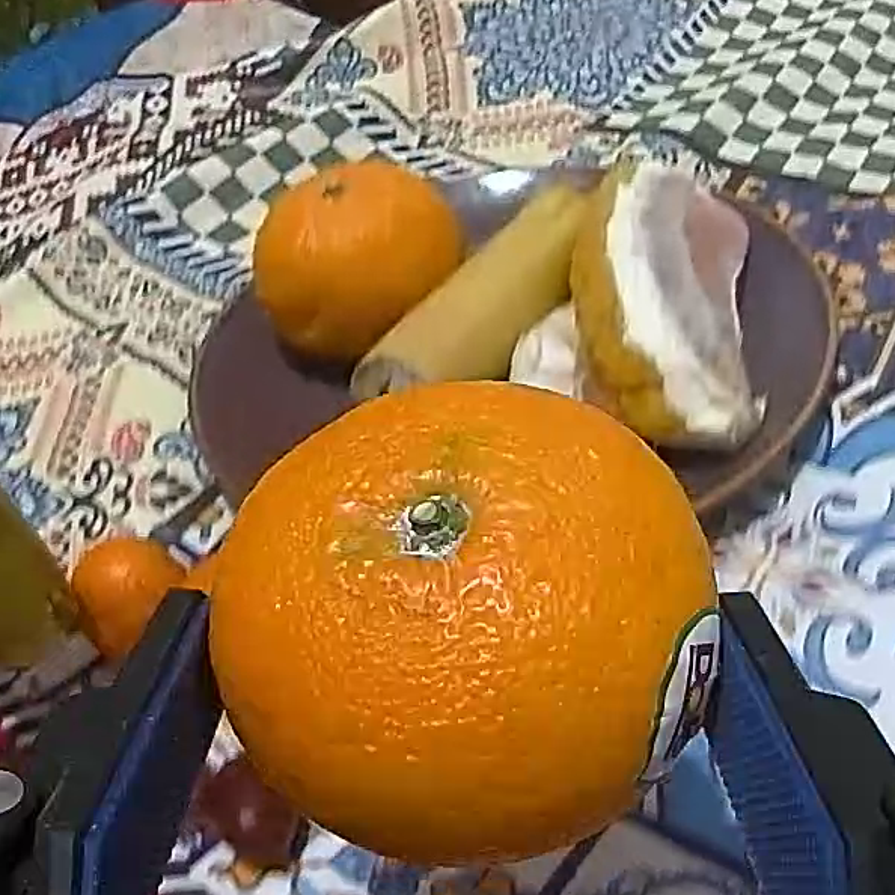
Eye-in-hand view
1. From what you can see, is the large round orange at x=466, y=592 too wide to fit between fingers opened to 10 cm?
No
2. Which is it in the photo: is the smaller orange at x=122, y=579 to the left or to the right of the large round orange at x=466, y=592?
left
3. State whether the large round orange at x=466, y=592 lies to the right or left of the brown plate at x=256, y=395 as seen in the image.
right
